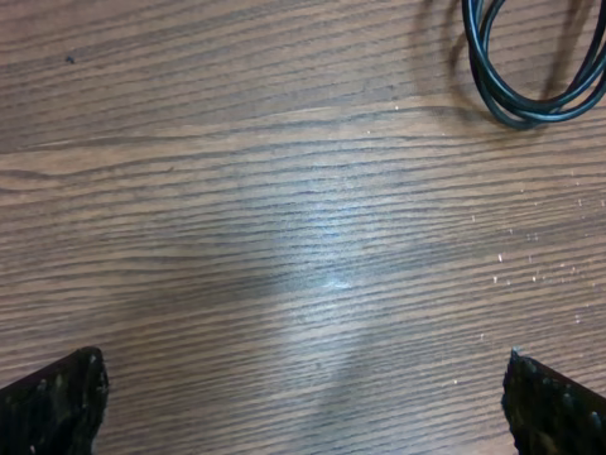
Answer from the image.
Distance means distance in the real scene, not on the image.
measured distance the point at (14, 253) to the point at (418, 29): 21.4 centimetres
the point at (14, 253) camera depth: 17.3 centimetres
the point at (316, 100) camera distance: 19.6 centimetres
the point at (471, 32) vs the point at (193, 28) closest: the point at (471, 32)
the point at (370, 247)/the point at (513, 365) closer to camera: the point at (513, 365)
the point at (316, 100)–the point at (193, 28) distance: 6.7 centimetres
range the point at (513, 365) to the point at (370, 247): 10.0 centimetres
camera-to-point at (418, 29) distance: 20.8 centimetres
